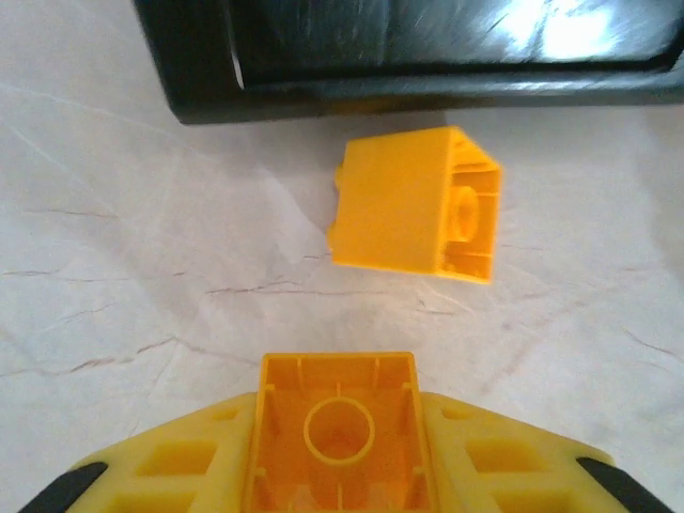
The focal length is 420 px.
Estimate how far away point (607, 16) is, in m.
0.081
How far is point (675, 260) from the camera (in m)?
0.121
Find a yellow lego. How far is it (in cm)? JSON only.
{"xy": [419, 191], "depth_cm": 9.0}
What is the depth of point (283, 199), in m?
0.116
